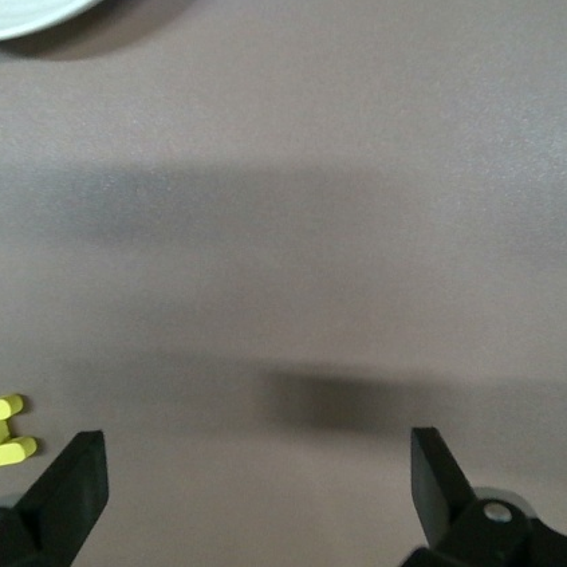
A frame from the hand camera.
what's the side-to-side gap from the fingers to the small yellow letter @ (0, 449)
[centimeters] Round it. Left 12cm
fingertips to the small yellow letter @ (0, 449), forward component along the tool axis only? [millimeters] 59mm
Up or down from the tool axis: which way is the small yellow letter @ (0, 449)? Down
